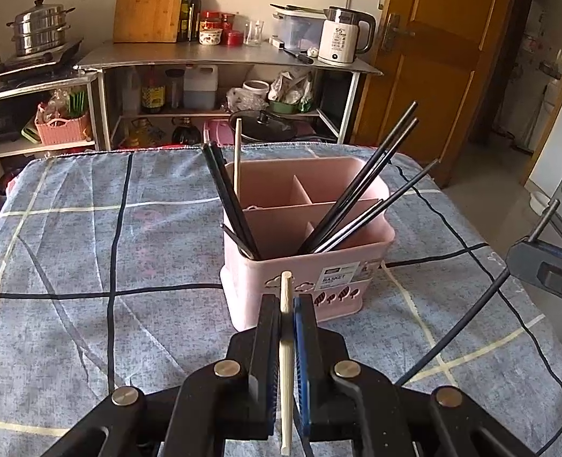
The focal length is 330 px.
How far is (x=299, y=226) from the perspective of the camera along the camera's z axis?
0.982 ft

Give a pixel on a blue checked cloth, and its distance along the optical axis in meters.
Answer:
(89, 272), 0.335 meters

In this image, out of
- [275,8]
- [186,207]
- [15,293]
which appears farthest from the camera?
[275,8]

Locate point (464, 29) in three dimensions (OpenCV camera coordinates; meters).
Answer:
(0.918, -0.993, 1.238)

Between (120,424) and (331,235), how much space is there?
23.4 cm

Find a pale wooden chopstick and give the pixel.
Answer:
(285, 358)

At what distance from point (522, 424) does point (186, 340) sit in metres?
0.380

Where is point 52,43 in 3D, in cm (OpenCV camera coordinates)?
(-90.8, -71.4, 90.9)

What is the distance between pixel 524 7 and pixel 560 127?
49.23 inches

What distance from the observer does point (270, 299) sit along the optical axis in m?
0.116

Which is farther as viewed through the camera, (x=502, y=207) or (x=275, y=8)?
(x=502, y=207)

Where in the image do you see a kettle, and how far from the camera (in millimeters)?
(343, 36), 1096 millimeters

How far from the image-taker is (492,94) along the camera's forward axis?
2557 mm

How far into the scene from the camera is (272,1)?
51.58 inches

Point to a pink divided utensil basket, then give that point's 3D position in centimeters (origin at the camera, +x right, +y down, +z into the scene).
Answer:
(336, 258), at (4.7, 2.6, 27.6)

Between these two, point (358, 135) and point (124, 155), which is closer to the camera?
point (124, 155)

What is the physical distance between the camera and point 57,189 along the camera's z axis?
0.432 m

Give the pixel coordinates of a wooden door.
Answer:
(443, 20)

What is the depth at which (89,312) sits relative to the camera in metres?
0.297

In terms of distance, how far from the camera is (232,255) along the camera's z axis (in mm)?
291

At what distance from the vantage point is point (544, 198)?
2.057 m

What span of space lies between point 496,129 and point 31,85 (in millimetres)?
3793
